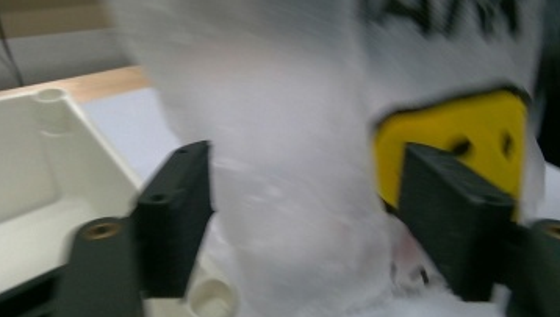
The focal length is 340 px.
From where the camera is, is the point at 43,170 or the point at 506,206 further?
the point at 43,170

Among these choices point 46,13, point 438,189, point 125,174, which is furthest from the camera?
point 46,13

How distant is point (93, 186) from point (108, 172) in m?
0.046

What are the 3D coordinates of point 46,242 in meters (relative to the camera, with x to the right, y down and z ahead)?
(-0.151, 0.054, 0.213)

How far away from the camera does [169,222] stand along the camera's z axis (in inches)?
2.80

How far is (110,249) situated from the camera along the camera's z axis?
0.062m

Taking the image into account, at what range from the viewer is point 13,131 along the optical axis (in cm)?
20.7

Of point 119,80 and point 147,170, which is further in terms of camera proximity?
point 119,80

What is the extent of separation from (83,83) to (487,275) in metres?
0.456

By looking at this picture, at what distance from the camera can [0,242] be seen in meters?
0.209

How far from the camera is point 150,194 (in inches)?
2.90

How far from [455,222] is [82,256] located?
78 mm

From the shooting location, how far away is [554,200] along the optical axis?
1.071 feet

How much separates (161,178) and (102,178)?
0.448 ft

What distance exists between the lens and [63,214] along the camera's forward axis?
0.231 meters

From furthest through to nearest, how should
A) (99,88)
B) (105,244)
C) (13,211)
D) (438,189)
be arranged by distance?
1. (99,88)
2. (13,211)
3. (438,189)
4. (105,244)

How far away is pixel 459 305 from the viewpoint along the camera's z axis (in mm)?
223

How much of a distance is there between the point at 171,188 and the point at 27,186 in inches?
8.28

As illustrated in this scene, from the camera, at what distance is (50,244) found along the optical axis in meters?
0.213

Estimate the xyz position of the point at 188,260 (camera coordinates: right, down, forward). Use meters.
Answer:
(-0.022, 0.024, 0.080)

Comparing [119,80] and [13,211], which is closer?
[13,211]

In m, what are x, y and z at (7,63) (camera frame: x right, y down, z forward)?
(-1.046, -0.366, 1.269)

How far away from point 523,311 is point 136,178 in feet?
0.498
